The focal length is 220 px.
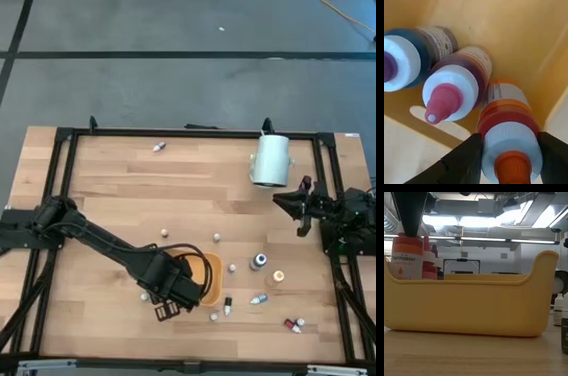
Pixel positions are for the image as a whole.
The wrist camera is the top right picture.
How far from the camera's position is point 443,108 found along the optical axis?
0.097m

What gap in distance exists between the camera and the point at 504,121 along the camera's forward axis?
9.9 centimetres

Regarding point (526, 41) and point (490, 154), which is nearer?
point (490, 154)

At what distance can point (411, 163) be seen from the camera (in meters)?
0.248

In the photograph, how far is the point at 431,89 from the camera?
10.8cm

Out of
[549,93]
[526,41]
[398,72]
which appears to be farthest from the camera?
[526,41]

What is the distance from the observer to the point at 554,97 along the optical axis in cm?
14.3

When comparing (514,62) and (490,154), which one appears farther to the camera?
(514,62)

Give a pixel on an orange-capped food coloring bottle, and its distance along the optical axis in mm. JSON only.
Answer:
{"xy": [506, 149], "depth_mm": 88}

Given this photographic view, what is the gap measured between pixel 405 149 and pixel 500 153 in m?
0.182

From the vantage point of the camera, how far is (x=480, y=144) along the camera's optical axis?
9.0 cm

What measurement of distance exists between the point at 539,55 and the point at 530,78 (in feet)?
0.070

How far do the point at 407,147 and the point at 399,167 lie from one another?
31 millimetres

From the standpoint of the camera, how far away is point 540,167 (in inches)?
3.51

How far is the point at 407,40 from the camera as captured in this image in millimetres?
118

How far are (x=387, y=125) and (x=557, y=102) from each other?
180 mm

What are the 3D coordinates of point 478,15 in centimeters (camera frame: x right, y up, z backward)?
(0.3, 6.5, -19.0)

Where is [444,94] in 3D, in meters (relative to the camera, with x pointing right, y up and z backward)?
(-0.014, -0.001, -0.101)
